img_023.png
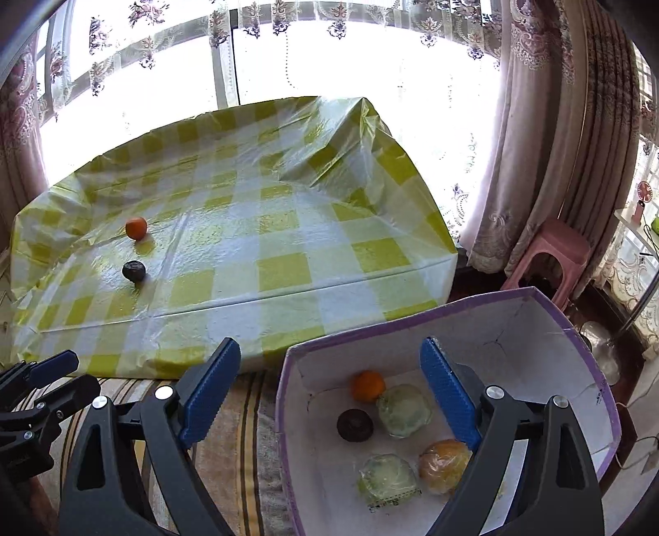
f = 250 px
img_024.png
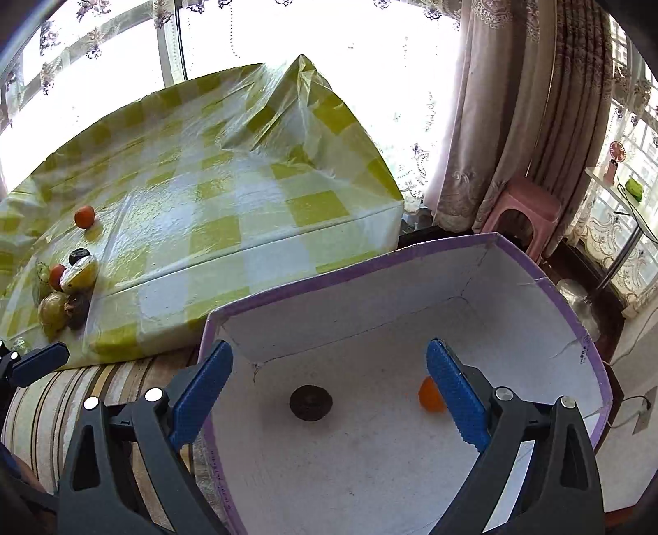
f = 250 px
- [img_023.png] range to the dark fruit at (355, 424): 22.8 centimetres
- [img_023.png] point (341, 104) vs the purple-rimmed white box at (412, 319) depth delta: 18.5 centimetres
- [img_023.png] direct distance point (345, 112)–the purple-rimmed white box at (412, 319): 35.7 centimetres
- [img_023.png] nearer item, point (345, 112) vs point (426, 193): Point (426, 193)
